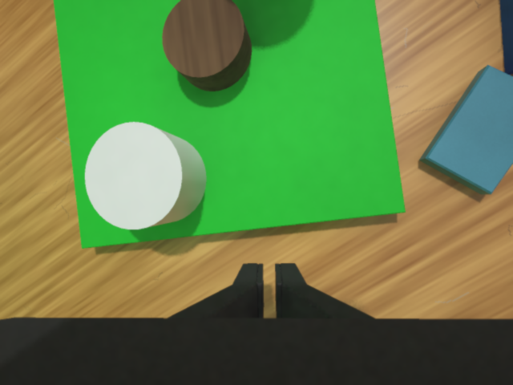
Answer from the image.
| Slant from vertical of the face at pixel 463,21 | 90 deg |
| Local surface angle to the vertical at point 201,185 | 1 deg |
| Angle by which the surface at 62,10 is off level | 0 deg |
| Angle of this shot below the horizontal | 80 deg |
